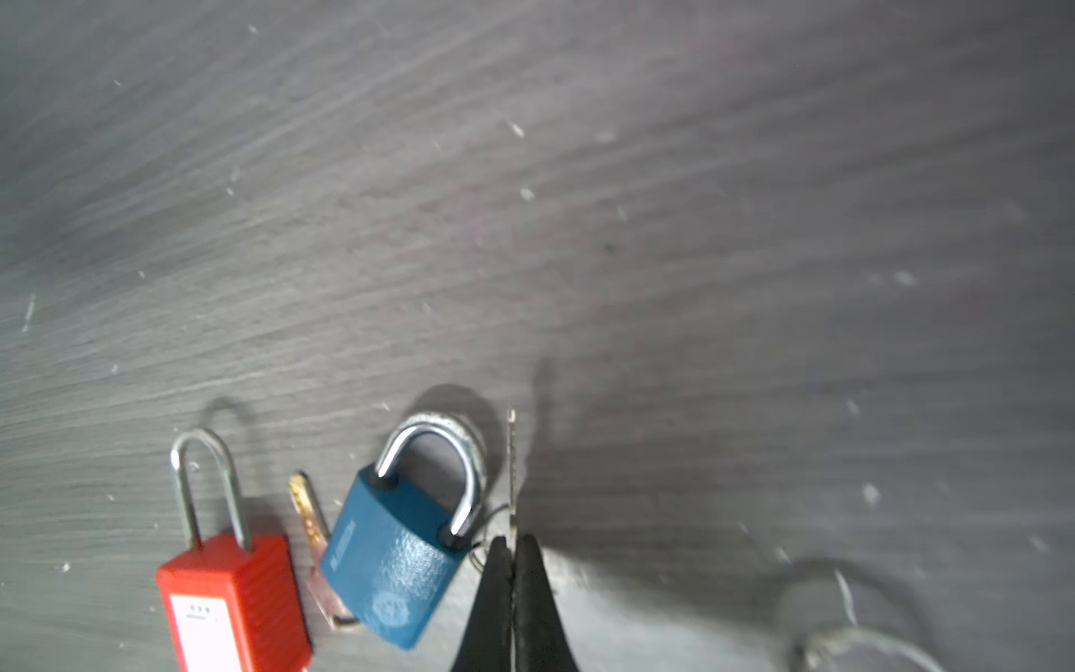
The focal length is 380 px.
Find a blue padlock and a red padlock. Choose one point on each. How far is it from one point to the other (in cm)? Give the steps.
Blue padlock: at (397, 549), depth ≈ 10.1 cm
Red padlock: at (229, 591), depth ≈ 11.6 cm
Difference across the image ≈ 6.0 cm
Depth difference = 11.6 - 10.1 = 1.5 cm
Total distance = sqrt(difference across the image^2 + depth difference^2) = sqrt(6.0^2 + 1.5^2) = 6.2 cm
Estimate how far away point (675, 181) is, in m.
0.084
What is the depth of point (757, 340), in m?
0.082
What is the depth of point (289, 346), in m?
0.124
